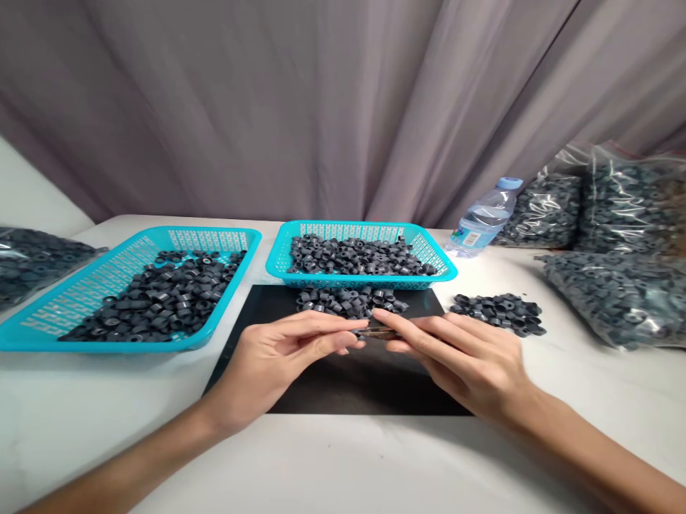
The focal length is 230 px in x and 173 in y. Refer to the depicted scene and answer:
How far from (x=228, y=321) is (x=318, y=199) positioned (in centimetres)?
37.4

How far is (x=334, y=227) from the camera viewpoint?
1.516ft

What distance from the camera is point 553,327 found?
13.41 inches

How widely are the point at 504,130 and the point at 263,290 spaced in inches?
20.94

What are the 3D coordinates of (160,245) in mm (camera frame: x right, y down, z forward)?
(-332, -28, 396)

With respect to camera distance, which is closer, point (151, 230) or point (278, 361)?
point (278, 361)

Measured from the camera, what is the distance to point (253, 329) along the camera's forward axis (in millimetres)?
178

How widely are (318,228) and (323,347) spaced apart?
325 millimetres

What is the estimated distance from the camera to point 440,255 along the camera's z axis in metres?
0.381

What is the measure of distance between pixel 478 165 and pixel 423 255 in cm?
25.9

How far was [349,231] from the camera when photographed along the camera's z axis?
0.466 m

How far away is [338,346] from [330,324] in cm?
2.6

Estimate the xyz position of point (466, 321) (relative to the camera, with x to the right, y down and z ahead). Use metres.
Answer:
(0.101, 0.071, 0.193)

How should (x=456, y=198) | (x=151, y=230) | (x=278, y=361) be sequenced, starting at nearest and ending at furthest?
(x=278, y=361) < (x=151, y=230) < (x=456, y=198)

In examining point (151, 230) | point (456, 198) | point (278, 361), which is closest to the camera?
point (278, 361)

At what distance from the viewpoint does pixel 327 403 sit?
0.227 m

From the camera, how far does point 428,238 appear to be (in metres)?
0.427

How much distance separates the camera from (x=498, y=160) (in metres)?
0.442

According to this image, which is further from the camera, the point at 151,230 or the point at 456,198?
the point at 456,198

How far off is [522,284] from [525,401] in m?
0.314

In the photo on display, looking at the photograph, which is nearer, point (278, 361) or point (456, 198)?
point (278, 361)

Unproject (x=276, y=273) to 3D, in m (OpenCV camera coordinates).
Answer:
(-0.097, 0.033, 0.325)

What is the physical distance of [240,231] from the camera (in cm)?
40.8
